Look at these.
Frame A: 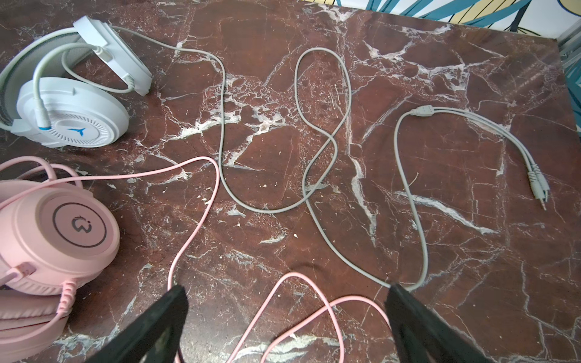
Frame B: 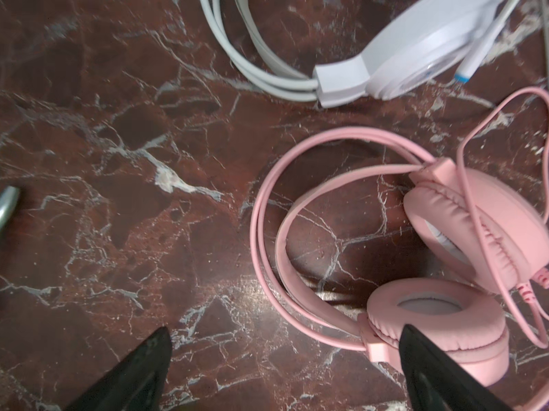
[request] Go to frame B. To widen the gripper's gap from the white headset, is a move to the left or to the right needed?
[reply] left
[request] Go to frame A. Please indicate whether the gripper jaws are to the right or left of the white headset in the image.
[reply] right
